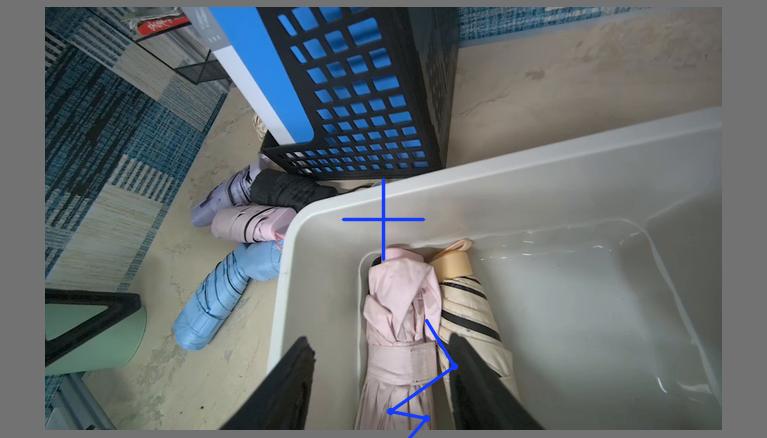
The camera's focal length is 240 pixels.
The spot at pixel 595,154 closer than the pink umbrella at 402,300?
Yep
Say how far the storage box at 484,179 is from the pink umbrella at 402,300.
In the real scene, the storage box at 484,179 and the pink umbrella at 402,300 are separated by 12.4 cm, point to point.
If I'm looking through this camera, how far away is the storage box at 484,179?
The depth of the storage box at 484,179 is 16.0 cm.
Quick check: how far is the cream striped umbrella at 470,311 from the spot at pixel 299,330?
A string stretched from the cream striped umbrella at 470,311 to the spot at pixel 299,330 would measure 14.5 cm.
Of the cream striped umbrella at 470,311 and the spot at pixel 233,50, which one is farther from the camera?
Measured from the camera, the farther of the spot at pixel 233,50 and the cream striped umbrella at 470,311 is the spot at pixel 233,50.
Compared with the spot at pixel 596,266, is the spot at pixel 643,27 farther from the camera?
Yep
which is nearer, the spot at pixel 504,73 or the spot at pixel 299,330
For the spot at pixel 504,73 versus the spot at pixel 299,330, closer to the camera is the spot at pixel 299,330.
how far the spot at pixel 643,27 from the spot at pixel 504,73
The actual distance between the spot at pixel 643,27 and the spot at pixel 504,73 is close to 15.3 cm.
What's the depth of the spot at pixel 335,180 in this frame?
The spot at pixel 335,180 has a depth from the camera of 40.0 cm.
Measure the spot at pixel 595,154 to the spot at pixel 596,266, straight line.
The straight-line distance between the spot at pixel 595,154 and the spot at pixel 596,266 is 14.5 cm.
